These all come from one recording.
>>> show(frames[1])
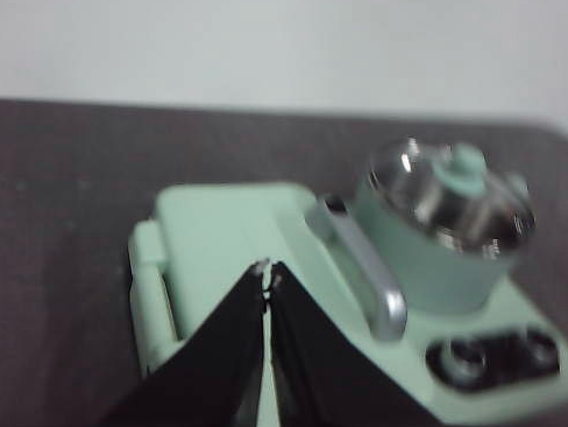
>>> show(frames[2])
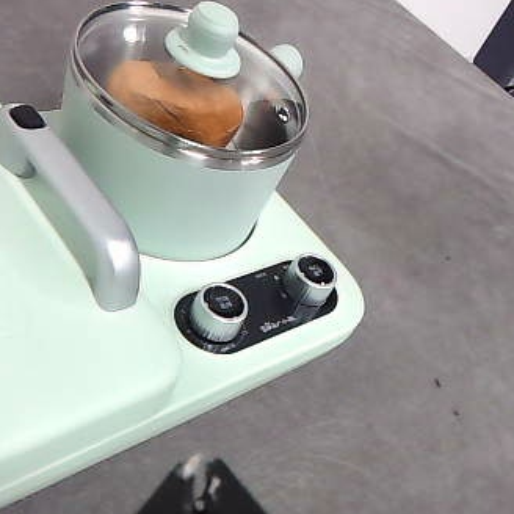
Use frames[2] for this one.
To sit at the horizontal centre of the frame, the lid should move right.
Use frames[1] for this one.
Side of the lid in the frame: right.
